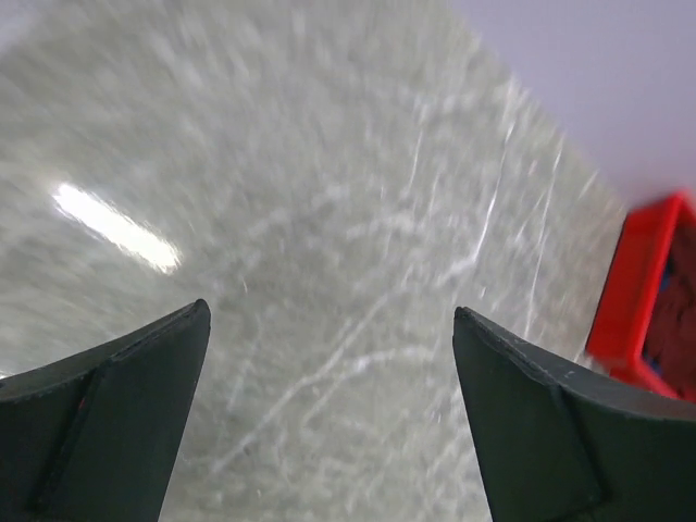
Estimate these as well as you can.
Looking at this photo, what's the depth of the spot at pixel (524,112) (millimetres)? 581 millimetres
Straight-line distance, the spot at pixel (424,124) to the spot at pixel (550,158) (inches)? 9.0 inches
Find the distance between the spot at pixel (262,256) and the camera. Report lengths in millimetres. 388 millimetres
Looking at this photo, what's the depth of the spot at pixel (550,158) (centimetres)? 60.2 centimetres
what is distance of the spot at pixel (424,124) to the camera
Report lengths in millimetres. 493 millimetres
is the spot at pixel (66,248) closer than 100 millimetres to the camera no
